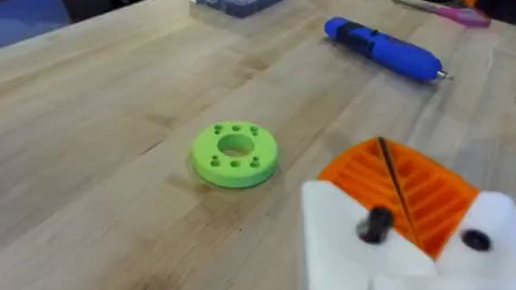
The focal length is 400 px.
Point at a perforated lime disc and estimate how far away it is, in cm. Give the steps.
Location: (234, 147)
Endpoints: (191, 154), (277, 154)
Size in the image = 277 - 191 = 86 px
True size ≈ 8.6 cm
Depth = focal length * true size / size in the image = 400 * 8.6 / 86 = 40.0 cm
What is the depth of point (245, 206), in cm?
37.6
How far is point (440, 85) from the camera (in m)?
0.61
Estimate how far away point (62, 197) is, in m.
0.36
